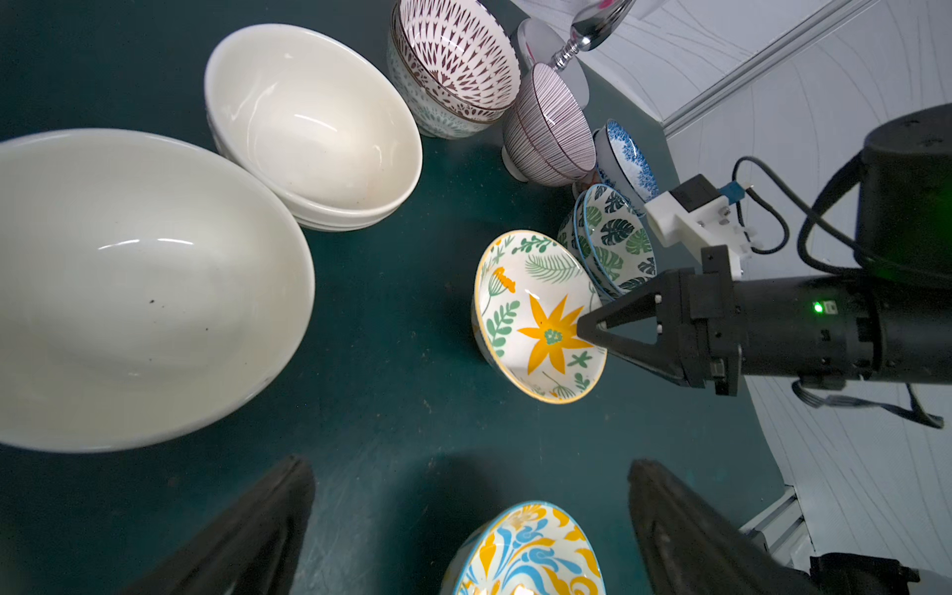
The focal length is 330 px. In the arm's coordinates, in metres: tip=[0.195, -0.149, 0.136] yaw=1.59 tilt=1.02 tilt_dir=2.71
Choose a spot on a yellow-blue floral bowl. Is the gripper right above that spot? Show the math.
Yellow-blue floral bowl: pixel (530, 552)
Where the gripper would land: (344, 460)
Offset right in the picture ≈ 0.124 m
Offset up in the picture ≈ -0.055 m
Picture right, in the arm's axes = (cos(yaw), sin(yaw)) = (cos(1.59), sin(1.59)) = (-0.019, 1.000)
Picture up, in the arm's axes = (-sin(yaw), cos(yaw)) = (-1.000, -0.019)
Move = offset right × picture right + offset up × picture up = 0.124 × (-0.019, 1.000) + (-0.055) × (-1.000, -0.019) = (0.053, 0.125) m
Target = tip + move = (0.195, -0.149) + (0.053, 0.125) = (0.248, -0.024) m
Length of the move = √(0.053² + 0.125²) = 0.136 m
Lined up (within 0.02 m)? 0.136 ≥ 0.02, so no
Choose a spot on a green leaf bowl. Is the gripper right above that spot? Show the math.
Green leaf bowl: pixel (613, 242)
Where the gripper would land: (344, 460)
Offset right in the picture ≈ 0.251 m
Offset up in the picture ≈ 0.198 m
Picture right, in the arm's axes = (cos(yaw), sin(yaw)) = (cos(1.59), sin(1.59)) = (-0.019, 1.000)
Picture up, in the arm's axes = (-sin(yaw), cos(yaw)) = (-1.000, -0.019)
Move = offset right × picture right + offset up × picture up = 0.251 × (-0.019, 1.000) + 0.198 × (-1.000, -0.019) = (-0.203, 0.247) m
Target = tip + move = (0.195, -0.149) + (-0.203, 0.247) = (-0.008, 0.098) m
Length of the move = √((-0.203)² + 0.247²) = 0.320 m
Lined up (within 0.02 m)? 0.320 ≥ 0.02, so no
